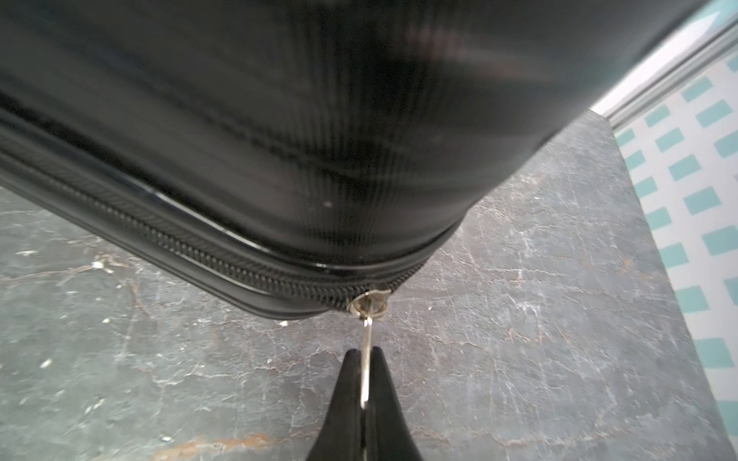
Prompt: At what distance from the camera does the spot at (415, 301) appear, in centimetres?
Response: 20.4 centimetres

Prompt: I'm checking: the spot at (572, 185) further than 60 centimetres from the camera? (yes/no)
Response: no

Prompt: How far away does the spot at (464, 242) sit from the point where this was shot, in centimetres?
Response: 24.7 centimetres

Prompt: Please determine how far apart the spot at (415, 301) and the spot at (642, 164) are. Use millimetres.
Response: 532 millimetres

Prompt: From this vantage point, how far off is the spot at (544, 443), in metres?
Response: 0.188 metres

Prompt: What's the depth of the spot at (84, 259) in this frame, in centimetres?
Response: 15.0 centimetres

